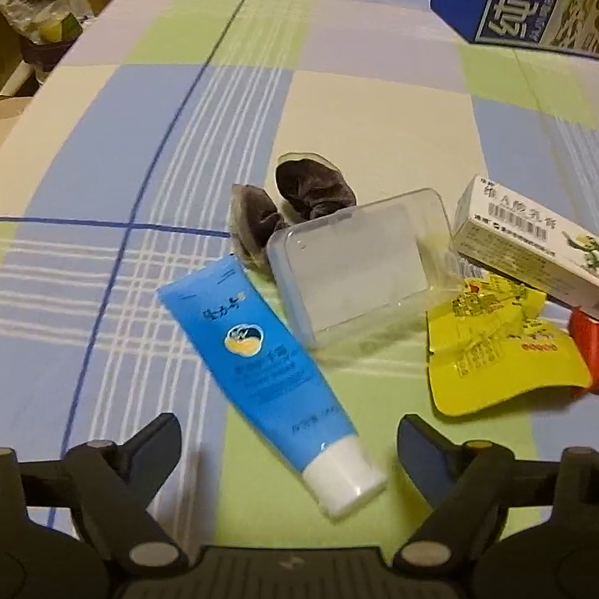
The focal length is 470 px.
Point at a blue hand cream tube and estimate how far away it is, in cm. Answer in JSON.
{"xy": [259, 364], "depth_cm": 20.4}
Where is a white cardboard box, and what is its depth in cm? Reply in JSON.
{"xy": [504, 229], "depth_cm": 22.3}
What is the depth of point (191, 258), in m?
0.243
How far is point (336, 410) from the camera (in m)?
0.190
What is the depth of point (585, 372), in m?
0.188
